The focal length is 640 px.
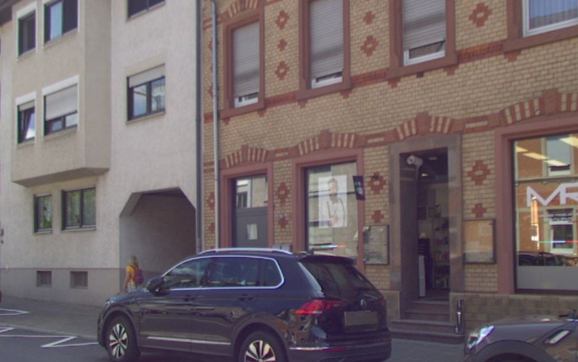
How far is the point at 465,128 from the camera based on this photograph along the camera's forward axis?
35.8ft

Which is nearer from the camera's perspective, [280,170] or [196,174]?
[280,170]

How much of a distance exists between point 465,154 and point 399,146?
1260 millimetres

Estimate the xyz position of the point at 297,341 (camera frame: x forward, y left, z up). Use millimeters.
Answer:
(6869, -100, -1700)

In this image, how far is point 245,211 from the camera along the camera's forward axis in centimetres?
1508

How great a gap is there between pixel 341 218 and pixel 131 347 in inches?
212

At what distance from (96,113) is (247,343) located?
12.1 meters

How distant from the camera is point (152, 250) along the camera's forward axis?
18.1 metres

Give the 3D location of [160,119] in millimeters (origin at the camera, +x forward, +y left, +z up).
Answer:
(18736, 3767, 1726)

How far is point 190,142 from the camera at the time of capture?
15.6m

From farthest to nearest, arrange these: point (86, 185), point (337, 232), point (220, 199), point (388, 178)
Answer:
point (86, 185) → point (220, 199) → point (337, 232) → point (388, 178)

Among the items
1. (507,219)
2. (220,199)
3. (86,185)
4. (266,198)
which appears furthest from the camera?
(86,185)

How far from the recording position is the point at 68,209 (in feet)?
64.4

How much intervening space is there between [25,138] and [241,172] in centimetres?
990

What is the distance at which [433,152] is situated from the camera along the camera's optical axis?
36.7 feet

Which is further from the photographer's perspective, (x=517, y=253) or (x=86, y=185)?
(x=86, y=185)

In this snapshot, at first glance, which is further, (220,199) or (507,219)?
(220,199)

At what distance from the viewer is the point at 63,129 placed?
18659 mm

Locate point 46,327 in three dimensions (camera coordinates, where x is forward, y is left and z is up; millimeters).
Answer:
(16252, 6378, -3721)

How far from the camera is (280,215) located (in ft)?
43.9

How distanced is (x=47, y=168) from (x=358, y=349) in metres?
14.4

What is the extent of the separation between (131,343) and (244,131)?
262 inches

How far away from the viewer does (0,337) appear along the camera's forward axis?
1455 cm
